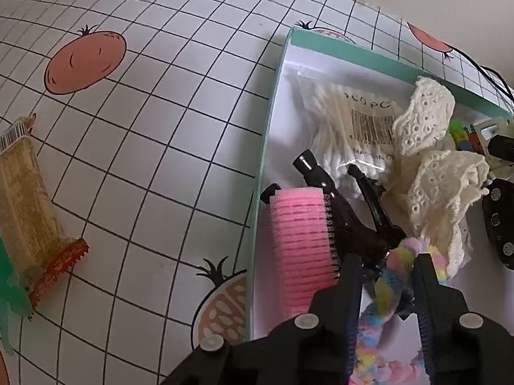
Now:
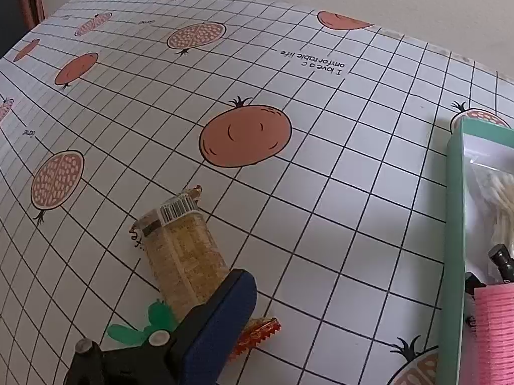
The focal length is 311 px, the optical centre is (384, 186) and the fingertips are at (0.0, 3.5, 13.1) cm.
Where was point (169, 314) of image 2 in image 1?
[5, 248]
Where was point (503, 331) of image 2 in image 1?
[295, 244]
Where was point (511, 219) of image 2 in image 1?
[329, 127]
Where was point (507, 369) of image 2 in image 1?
[304, 291]
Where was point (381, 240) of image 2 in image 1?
[192, 154]
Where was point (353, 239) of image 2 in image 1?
[164, 154]
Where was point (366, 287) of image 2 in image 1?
[173, 204]
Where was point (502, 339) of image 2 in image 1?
[294, 255]
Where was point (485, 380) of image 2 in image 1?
[281, 302]
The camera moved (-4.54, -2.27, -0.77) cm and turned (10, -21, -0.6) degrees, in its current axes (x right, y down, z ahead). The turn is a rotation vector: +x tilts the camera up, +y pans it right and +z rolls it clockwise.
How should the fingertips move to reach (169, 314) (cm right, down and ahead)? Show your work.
Same point in image 1: (5, 248)
Lens distortion: too large to triangulate
Estimated depth ≈ 12.3 cm
Right of the camera ≈ -11.2 cm
Down from the camera ≈ 6.7 cm
Offset = (right, down, depth) - fingertips = (-11.2, 6.7, 12.3) - (0.0, 3.5, 13.1) = (-11.2, 3.2, -0.8) cm
Is that point where the fingertips would close? no
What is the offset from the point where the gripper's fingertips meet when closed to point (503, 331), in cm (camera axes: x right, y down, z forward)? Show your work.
Same point in image 1: (295, 244)
Lens distortion: too large to triangulate
Estimated depth ≈ 12.1 cm
Right of the camera ≈ 5.3 cm
Down from the camera ≈ 6.5 cm
Offset = (right, down, depth) - fingertips = (5.3, 6.5, 12.1) - (0.0, 3.5, 13.1) = (5.3, 3.0, -1.0) cm
Is that point where the fingertips would close? no
